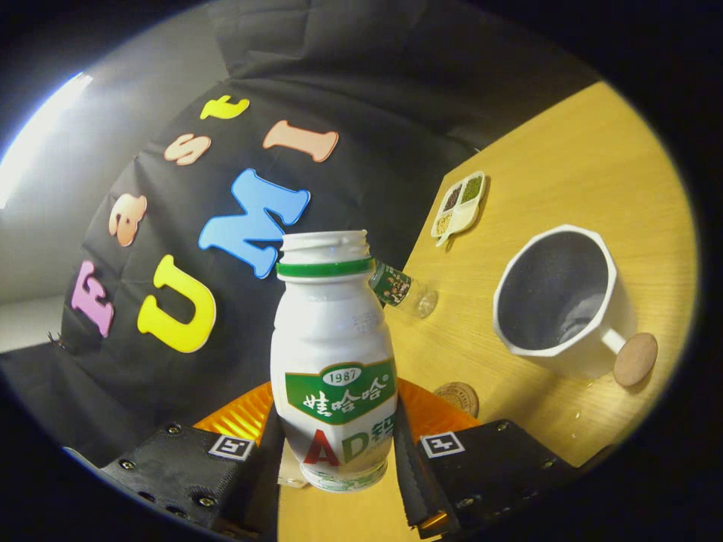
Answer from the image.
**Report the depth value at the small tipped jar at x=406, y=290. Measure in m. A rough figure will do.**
0.37 m, roughly.

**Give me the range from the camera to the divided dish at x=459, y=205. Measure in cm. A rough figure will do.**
48 cm or so.

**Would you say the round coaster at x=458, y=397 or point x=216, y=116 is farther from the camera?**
It's point x=216, y=116.

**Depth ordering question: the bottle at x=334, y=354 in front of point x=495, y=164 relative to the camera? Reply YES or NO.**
YES

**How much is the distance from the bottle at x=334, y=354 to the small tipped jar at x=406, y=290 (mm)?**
~296 mm

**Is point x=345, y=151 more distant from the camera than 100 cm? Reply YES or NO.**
NO

